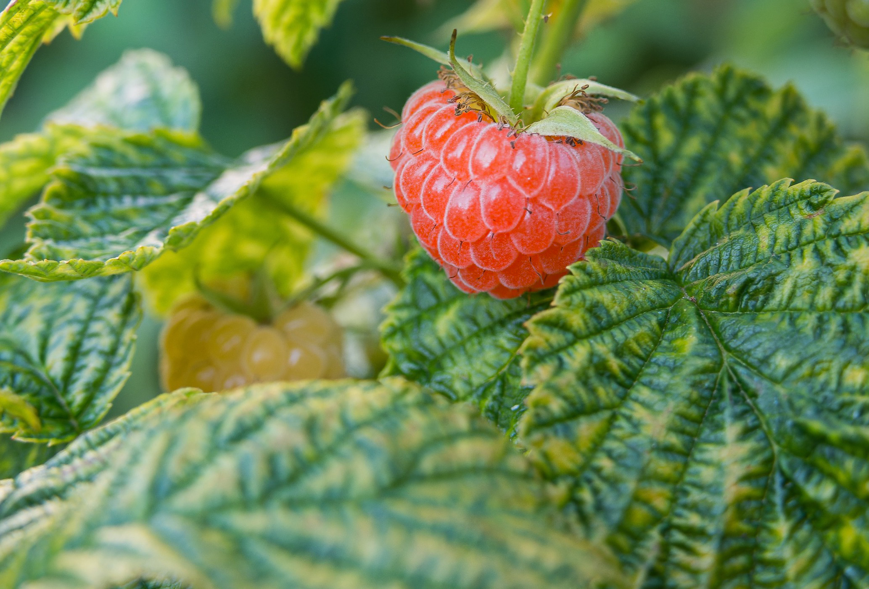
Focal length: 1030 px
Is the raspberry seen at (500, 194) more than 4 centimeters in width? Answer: no
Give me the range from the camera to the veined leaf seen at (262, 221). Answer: 11.8 centimeters
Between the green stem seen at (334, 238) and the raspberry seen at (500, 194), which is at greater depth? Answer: the green stem
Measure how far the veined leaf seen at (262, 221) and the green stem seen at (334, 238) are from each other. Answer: 1.0 centimeters
